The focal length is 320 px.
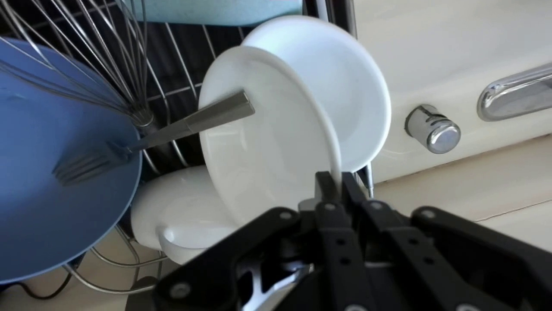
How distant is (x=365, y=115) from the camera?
0.226 m

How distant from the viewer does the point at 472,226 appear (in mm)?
112

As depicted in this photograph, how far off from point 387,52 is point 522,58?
0.176 m

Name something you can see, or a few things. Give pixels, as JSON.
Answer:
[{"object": "white plate", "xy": [272, 142]}]

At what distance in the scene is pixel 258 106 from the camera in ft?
0.668

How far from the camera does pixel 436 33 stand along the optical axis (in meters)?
0.367

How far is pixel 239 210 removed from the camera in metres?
0.249

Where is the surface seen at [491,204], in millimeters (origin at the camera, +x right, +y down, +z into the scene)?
(277, 60, 410)

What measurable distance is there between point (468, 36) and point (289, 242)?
381mm

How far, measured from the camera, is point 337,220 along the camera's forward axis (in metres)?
0.117

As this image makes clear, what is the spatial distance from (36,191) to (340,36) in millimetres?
301

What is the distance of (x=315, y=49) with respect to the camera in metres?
0.210

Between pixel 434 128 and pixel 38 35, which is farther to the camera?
pixel 434 128

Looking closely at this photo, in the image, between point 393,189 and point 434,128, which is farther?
point 393,189

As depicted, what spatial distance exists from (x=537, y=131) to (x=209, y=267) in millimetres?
524

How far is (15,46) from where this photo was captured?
251mm

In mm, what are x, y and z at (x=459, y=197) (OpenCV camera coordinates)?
(242, 53, 422)

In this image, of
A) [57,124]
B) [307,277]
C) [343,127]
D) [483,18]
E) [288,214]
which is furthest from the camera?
[483,18]
